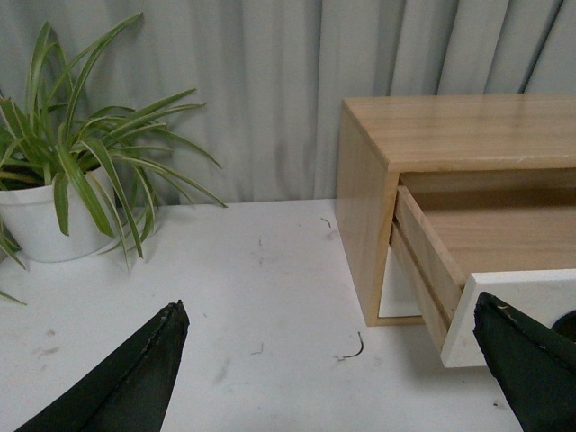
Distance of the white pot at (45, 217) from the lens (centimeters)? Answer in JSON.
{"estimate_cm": 47.7}
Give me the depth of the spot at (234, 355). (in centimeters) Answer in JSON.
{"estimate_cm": 38.8}
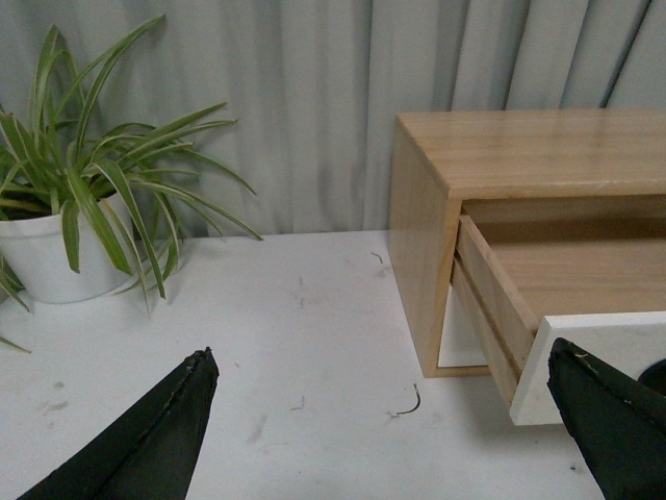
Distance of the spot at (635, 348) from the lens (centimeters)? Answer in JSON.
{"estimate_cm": 19.9}
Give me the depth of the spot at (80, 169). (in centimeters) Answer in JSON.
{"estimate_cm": 52.5}
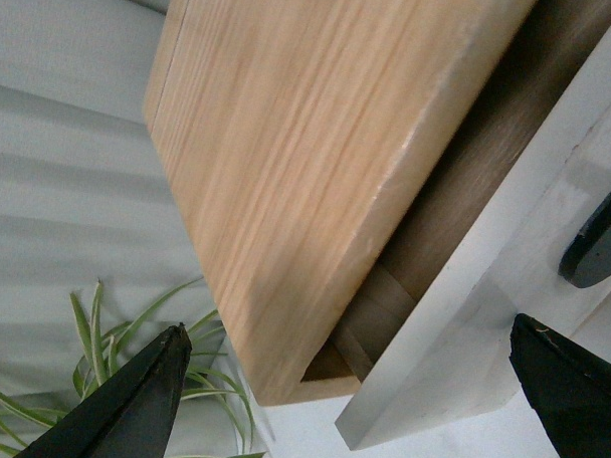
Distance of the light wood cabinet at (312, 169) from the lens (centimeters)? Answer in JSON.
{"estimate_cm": 10.7}
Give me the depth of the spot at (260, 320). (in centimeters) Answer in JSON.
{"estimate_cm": 11.9}
